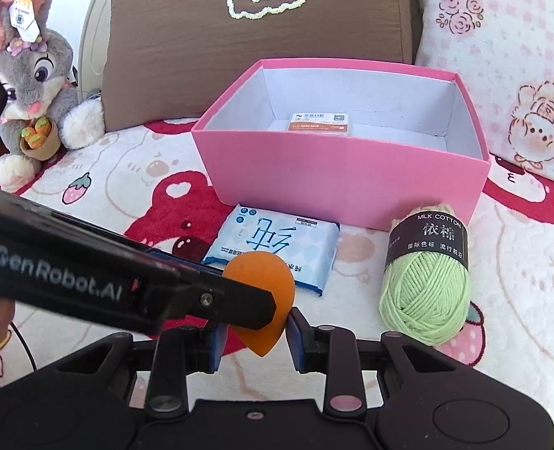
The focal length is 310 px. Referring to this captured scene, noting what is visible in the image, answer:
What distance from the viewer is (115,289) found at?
0.065m

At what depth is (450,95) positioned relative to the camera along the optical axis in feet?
1.133

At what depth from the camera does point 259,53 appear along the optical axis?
1.358 feet

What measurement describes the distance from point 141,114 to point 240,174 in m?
0.373

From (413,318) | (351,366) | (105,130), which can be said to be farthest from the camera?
(105,130)

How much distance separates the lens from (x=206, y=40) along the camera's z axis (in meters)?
0.434

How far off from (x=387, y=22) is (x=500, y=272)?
34.2 centimetres

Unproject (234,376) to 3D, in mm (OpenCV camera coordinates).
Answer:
(-34, 125, 228)

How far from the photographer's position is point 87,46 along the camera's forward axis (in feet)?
2.581

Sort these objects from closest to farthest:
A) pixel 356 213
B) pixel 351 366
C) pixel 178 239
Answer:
1. pixel 351 366
2. pixel 356 213
3. pixel 178 239

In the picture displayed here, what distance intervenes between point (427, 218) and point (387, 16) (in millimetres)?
300

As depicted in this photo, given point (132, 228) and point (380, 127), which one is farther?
point (380, 127)

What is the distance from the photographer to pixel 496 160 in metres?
0.355

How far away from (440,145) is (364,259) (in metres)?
0.235

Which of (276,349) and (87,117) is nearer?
(276,349)

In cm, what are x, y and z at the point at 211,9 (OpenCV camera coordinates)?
(-10.0, -36.5, 41.0)

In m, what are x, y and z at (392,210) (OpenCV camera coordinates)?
(0.114, -0.015, 0.284)

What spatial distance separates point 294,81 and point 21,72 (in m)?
0.496

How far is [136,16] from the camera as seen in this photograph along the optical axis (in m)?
0.480

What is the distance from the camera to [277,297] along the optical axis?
0.139m

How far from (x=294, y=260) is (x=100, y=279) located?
23.5 cm

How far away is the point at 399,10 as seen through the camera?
1.055ft

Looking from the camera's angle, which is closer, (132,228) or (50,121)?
(132,228)
